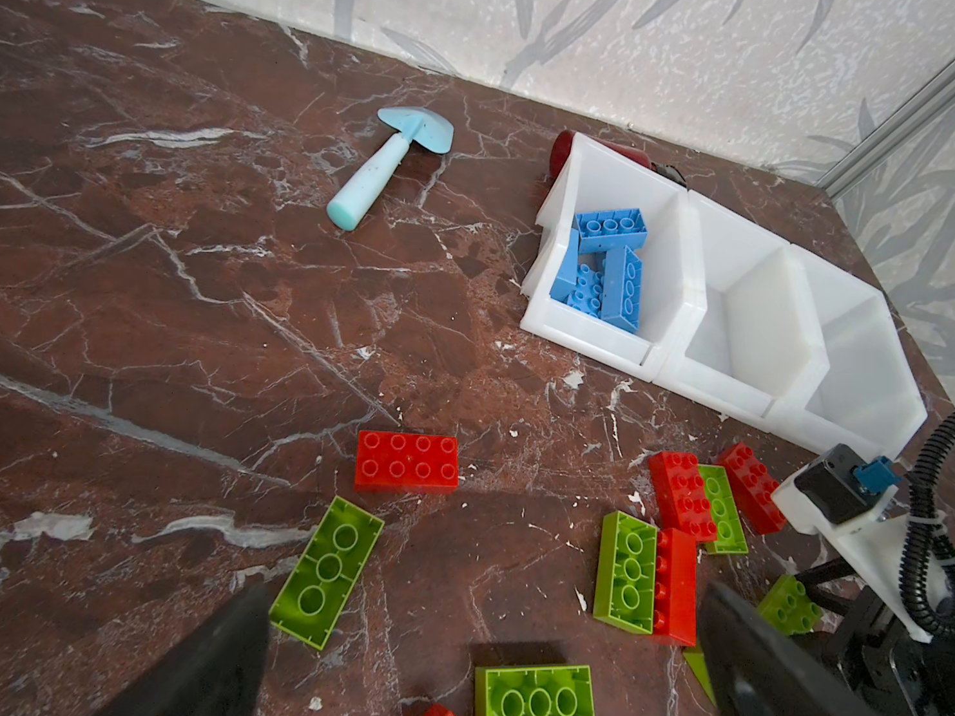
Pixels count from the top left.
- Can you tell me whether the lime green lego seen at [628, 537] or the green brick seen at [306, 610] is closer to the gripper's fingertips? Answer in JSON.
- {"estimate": "green brick"}
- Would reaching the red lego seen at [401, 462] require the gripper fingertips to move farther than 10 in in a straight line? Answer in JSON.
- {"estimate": false}
